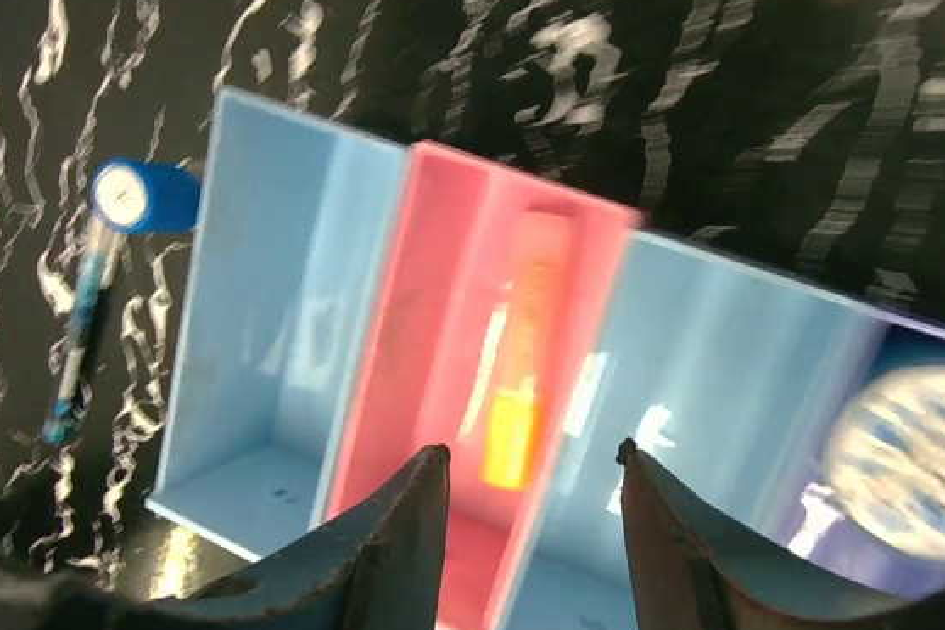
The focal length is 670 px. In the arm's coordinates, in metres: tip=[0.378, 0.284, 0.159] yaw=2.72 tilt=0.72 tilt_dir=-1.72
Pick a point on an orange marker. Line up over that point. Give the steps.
Orange marker: pixel (513, 420)
Going straight down, the gripper lands at: (610, 363)
Error right in the picture ≈ -0.039 m
Error up in the picture ≈ -0.023 m
Picture right, in the arm's axes = (cos(yaw), sin(yaw)) = (cos(2.72), sin(2.72)) = (-0.912, 0.409)
Picture up, in the arm's axes = (-sin(yaw), cos(yaw)) = (-0.409, -0.912)
Move = error right × picture right + error up × picture up = -0.039 × (-0.912, 0.409) + (-0.023) × (-0.409, -0.912) = (0.045, 0.005) m
New position = tip + move = (0.378, 0.284) + (0.045, 0.005) = (0.423, 0.289) m
Distance to move = √(0.045² + 0.005²) = 0.045 m
Lined up before the move (within 0.02 m)? 0.045 ≥ 0.02, so no
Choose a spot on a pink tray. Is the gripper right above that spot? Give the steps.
Pink tray: pixel (424, 303)
Going straight down, the gripper lands at: (610, 363)
Error right in the picture ≈ -0.070 m
Error up in the picture ≈ 0.028 m
Picture right, in the arm's axes = (cos(yaw), sin(yaw)) = (cos(2.72), sin(2.72)) = (-0.912, 0.409)
Picture up, in the arm's axes = (-sin(yaw), cos(yaw)) = (-0.409, -0.912)
Move = error right × picture right + error up × picture up = -0.070 × (-0.912, 0.409) + 0.028 × (-0.409, -0.912) = (0.052, -0.054) m
New position = tip + move = (0.378, 0.284) + (0.052, -0.054) = (0.430, 0.230) m
Distance to move = √(0.052² + (-0.054)²) = 0.075 m
Lined up (within 0.02 m)? 0.075 ≥ 0.02, so no
